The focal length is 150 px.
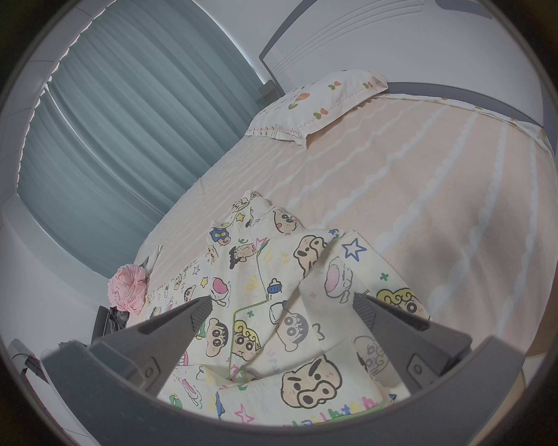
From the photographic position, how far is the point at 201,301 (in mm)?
78

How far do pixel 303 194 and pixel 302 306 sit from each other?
177 millimetres

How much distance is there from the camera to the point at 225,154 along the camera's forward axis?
1028mm

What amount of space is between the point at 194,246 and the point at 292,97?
758mm

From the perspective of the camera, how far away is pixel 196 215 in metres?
0.546

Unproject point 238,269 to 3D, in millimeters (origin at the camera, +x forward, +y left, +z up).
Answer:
(224, 62, -71)

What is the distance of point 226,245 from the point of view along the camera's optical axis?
0.905 feet

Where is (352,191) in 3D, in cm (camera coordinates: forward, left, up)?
(20.3, -10.6, 4.6)

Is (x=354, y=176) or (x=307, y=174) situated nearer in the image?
(x=354, y=176)

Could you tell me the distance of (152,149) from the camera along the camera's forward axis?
41.05 inches

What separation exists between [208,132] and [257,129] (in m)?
0.785

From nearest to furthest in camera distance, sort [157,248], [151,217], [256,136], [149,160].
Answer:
[157,248] → [256,136] → [149,160] → [151,217]

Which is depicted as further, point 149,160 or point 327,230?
point 149,160

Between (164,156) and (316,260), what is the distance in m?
1.623

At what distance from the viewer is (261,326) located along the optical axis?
0.150m

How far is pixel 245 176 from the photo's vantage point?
1.552 ft

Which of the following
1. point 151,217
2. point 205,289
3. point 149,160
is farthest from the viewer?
point 151,217

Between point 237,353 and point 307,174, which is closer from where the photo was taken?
point 237,353

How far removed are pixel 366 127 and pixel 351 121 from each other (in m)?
0.074

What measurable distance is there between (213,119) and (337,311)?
1.605 metres

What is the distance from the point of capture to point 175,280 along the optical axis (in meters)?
0.327

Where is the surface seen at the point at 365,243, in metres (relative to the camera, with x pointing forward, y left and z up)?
(0.145, -0.091, -0.021)

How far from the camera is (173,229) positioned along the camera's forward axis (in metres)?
0.666
